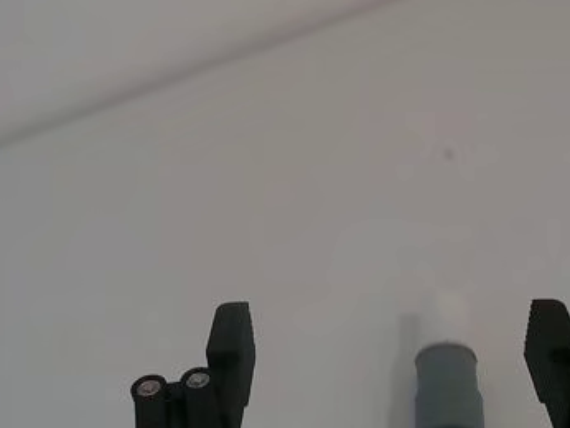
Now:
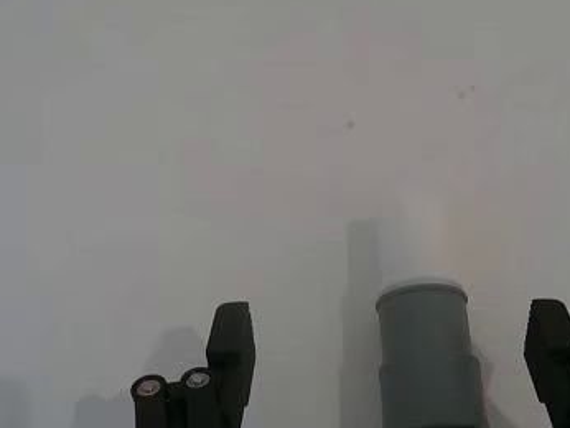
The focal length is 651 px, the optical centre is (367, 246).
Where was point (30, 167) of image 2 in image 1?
[202, 285]
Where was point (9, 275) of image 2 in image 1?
[185, 348]
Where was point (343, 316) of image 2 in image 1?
[397, 386]
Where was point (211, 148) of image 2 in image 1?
[317, 278]
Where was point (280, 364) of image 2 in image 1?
[353, 412]
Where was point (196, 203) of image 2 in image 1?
[305, 311]
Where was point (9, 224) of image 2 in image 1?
[187, 318]
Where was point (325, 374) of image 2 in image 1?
[382, 421]
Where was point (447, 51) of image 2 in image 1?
[478, 223]
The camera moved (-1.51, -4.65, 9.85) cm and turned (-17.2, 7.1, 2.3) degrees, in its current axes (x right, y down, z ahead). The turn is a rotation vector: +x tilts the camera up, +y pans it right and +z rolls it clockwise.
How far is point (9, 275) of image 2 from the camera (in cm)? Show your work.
In image 1: (185, 348)
Lens distortion: small
Corrected for the turn = (185, 348) rotated by (17.2, -7.1, -2.3) degrees = (95, 160)
Parallax in y = 160 - 275 = -115 px
Pixels from centre = 160 - 246 = -86 px
Depth = (focal length × move down - pixels from centre × move ahead) / parallax = (651 × (-4.65) - (-86) × 9.85) / (-115) = (-3027.15 - (-847.1)) / (-115) = -2180.05 / (-115) = 19.0 cm
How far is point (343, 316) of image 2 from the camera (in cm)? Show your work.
In image 1: (397, 386)
Lens distortion: small
Corrected for the turn = (397, 386) rotated by (17.2, -7.1, -2.3) degrees = (317, 189)
Parallax in y = 189 - 316 = -127 px
Pixels from centre = 189 - 246 = -57 px
Depth = (focal length × move down - pixels from centre × move ahead) / parallax = (651 × (-4.65) - (-57) × 9.85) / (-127) = (-3027.15 - (-561.45)) / (-127) = -2465.7 / (-127) = 19.4 cm
